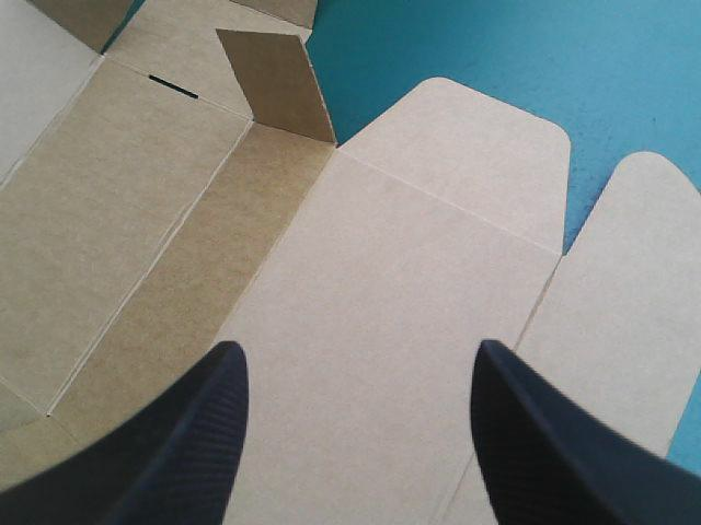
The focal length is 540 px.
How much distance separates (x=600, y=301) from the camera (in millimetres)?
363

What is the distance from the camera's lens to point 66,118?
49.7 cm

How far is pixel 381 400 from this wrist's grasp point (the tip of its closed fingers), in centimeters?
25.4

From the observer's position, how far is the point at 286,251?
1.360ft

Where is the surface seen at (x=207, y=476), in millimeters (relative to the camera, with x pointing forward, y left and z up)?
(95, 25, -42)

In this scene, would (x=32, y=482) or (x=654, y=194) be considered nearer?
(x=32, y=482)

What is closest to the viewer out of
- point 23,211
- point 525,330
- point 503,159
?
point 525,330

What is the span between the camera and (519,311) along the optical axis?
0.370 meters

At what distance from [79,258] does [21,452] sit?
0.481ft

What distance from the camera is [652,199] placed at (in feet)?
1.251

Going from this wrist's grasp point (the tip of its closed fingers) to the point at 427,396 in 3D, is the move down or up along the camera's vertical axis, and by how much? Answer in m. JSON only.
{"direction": "down", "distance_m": 0.074}

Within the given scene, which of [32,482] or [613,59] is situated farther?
[613,59]

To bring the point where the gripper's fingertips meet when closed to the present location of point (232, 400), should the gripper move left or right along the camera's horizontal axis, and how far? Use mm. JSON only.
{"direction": "left", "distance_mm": 25}

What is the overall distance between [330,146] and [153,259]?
0.549 feet

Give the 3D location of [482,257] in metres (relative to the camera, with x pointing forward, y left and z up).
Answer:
(0.389, -0.095, -0.015)

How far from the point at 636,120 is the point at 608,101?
0.025m

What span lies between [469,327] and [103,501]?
32.9 cm

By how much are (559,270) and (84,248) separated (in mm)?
366

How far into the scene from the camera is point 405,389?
363mm

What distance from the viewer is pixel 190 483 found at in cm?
8.6

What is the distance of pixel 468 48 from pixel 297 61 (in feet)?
0.538

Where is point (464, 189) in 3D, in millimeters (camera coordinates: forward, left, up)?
(409, -87, 36)

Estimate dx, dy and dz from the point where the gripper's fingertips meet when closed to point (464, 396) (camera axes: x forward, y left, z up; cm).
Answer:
(23.3, -7.4, -7.2)

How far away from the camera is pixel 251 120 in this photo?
463 millimetres

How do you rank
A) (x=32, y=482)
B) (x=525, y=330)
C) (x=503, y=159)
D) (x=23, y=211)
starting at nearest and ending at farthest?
(x=32, y=482) → (x=525, y=330) → (x=503, y=159) → (x=23, y=211)

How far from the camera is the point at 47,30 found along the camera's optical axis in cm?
47.4

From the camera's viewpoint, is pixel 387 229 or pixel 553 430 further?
pixel 387 229
